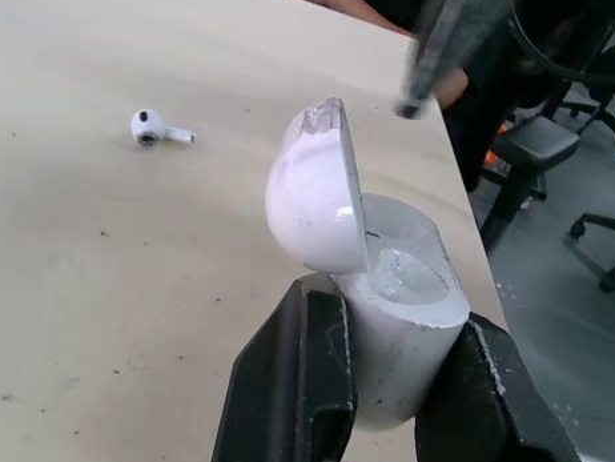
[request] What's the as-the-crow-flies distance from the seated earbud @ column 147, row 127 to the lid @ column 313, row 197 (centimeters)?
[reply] approximately 22.2 cm
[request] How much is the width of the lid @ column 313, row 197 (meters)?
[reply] approximately 0.013 m
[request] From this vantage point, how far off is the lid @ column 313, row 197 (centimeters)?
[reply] approximately 7.2 cm
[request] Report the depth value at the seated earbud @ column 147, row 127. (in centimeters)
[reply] approximately 26.2 cm
